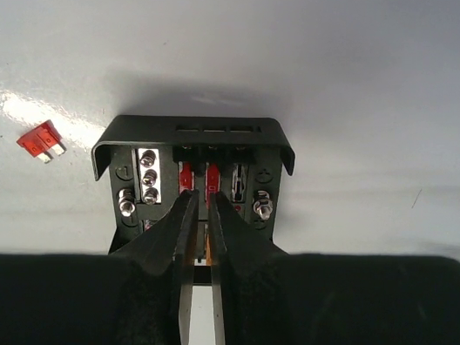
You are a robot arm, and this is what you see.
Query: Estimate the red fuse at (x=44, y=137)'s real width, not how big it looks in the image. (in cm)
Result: 1.8 cm
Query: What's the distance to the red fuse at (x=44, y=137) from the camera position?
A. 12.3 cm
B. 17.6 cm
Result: B. 17.6 cm
